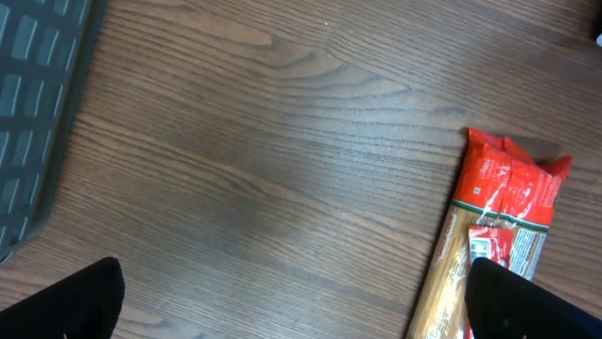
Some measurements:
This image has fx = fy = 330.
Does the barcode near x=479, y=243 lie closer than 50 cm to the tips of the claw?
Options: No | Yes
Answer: Yes
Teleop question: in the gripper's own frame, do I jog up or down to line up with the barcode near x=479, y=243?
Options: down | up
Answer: down
